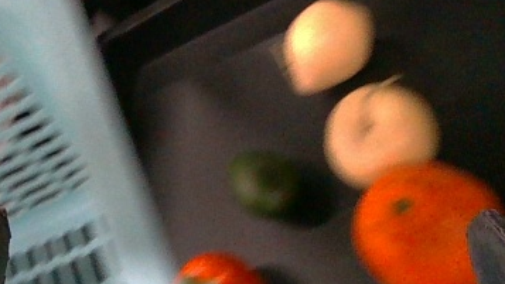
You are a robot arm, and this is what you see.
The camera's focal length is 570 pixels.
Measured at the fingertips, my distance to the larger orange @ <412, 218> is 29.5 centimeters.
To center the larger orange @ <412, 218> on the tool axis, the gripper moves 13.4 centimeters right and 17.2 centimeters down.
